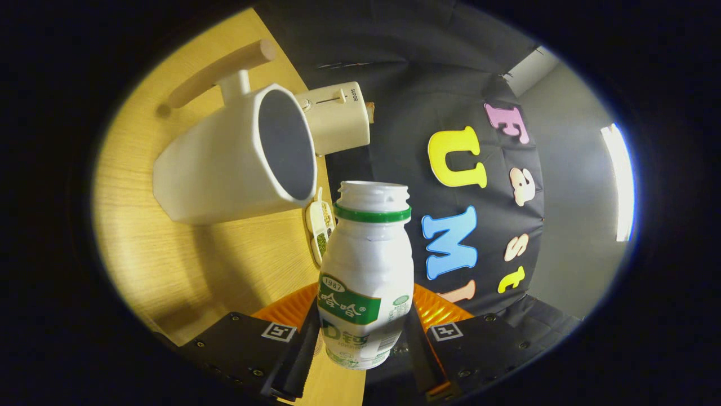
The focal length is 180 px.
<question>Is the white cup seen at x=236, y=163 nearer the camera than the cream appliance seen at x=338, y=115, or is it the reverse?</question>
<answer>the white cup</answer>
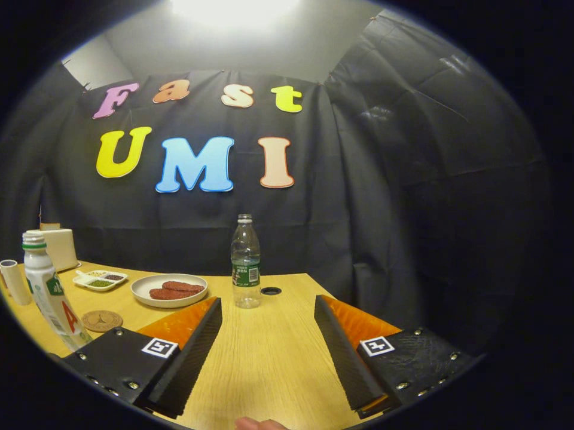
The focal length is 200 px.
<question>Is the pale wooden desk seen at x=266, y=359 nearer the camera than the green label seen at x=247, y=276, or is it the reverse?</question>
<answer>the pale wooden desk</answer>
